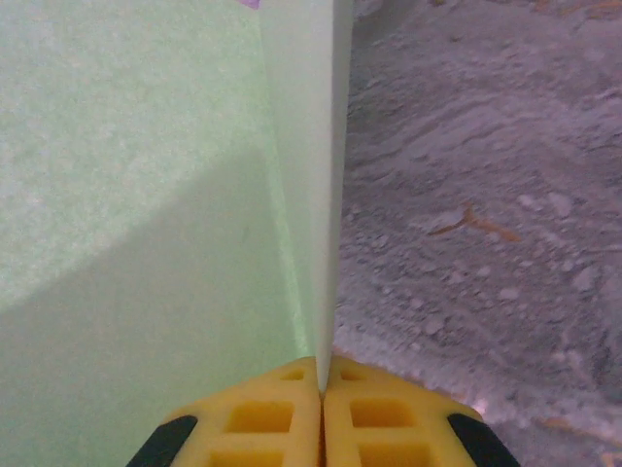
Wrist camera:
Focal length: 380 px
| depth of pixel (110,230) (centimeters) | 13 |
| camera-to-pixel (130,272) distance (centimeters) | 13 |
| pixel (443,35) camera depth (centimeters) | 9 |
| more distant: pixel (426,294) or pixel (496,81) | pixel (426,294) |
